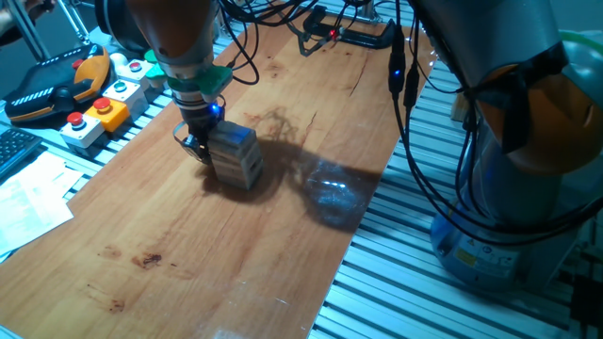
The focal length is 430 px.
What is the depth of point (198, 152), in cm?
90.6
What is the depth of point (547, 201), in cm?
65.2
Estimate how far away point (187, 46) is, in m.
0.720
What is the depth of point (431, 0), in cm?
49.9
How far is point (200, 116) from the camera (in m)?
0.854
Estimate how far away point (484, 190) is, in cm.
67.9
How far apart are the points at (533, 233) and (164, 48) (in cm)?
65.9
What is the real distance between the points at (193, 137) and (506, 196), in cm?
59.0
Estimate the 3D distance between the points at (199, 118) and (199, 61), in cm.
13.5
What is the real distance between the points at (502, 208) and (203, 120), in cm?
56.3
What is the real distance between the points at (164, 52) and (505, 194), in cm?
59.3
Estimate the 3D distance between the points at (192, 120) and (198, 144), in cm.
8.2
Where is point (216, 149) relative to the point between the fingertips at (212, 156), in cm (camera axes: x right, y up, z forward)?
0.8, 1.7, 0.4
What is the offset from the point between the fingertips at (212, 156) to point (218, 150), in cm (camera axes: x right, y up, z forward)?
1.2, 1.5, 0.3
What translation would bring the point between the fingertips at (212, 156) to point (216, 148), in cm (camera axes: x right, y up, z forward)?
0.8, 1.9, 0.1
